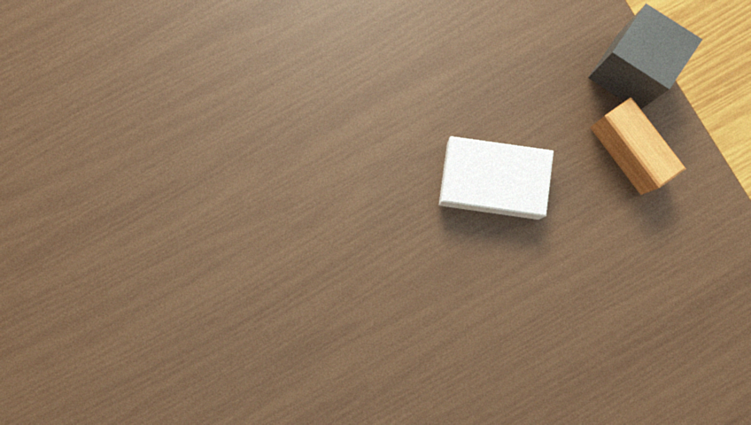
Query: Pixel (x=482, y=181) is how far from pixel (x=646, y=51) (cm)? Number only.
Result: 13.6
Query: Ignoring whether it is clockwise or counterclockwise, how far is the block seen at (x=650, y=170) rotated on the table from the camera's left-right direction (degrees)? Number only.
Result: 55
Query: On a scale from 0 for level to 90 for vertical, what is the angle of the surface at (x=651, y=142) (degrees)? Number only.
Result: 0
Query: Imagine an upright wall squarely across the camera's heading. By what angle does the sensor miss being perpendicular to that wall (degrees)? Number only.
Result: 7
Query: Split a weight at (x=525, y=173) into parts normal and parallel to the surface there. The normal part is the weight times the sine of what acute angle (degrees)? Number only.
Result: 90
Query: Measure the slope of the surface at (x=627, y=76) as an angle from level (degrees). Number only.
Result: 90
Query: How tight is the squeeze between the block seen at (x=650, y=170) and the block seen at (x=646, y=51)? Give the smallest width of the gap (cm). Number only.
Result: 1.0
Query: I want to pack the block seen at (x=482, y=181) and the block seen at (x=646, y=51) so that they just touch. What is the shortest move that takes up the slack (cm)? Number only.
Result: 6.8
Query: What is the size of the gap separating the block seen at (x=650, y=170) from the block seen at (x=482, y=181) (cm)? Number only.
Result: 4.0
